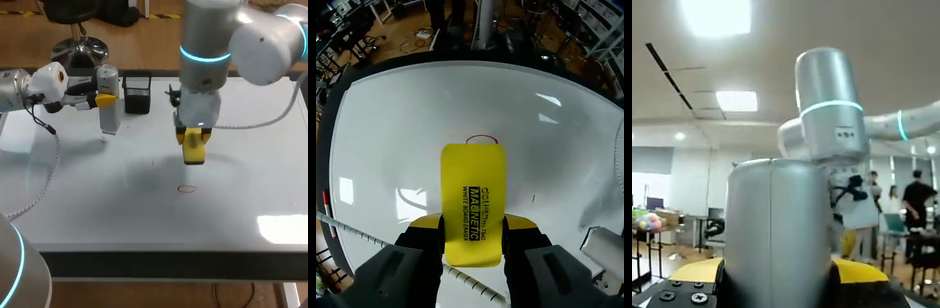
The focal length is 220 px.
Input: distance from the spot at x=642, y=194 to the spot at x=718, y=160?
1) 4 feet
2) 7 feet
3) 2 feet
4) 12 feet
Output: 2
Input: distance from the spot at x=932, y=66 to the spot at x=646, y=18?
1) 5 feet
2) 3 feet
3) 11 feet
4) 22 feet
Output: 3
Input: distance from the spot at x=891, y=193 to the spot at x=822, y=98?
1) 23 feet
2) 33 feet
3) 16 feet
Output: 3
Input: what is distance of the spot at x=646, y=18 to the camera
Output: 5 feet
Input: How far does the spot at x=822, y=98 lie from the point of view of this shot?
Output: 1 foot
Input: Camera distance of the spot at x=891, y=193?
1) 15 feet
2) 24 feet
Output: 1
